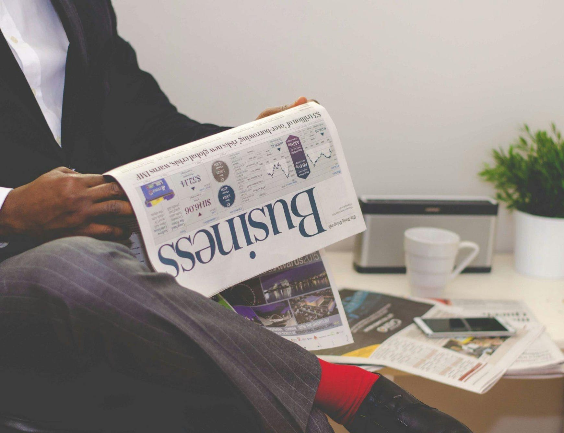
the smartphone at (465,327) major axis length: 15.4 cm
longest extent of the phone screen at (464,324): 12.5 cm
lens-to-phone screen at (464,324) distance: 118.8 cm
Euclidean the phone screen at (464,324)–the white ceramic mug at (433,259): 13.5 cm
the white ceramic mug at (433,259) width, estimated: 11.1 cm
